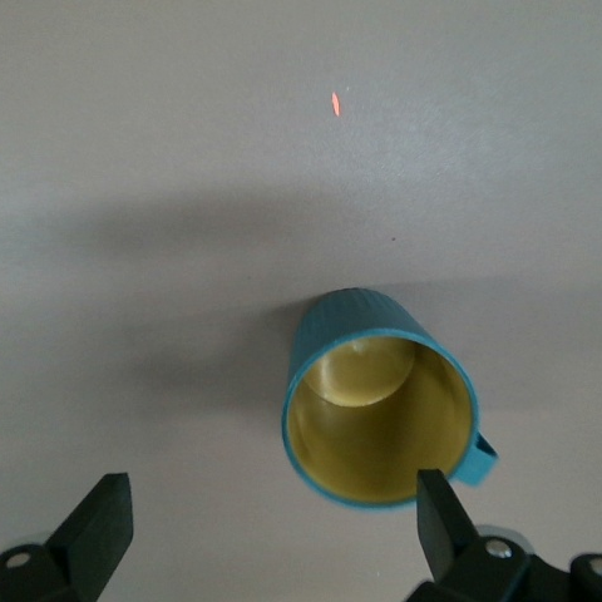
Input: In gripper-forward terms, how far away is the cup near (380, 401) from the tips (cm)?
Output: 13.7 cm.
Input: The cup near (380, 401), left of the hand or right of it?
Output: Right.
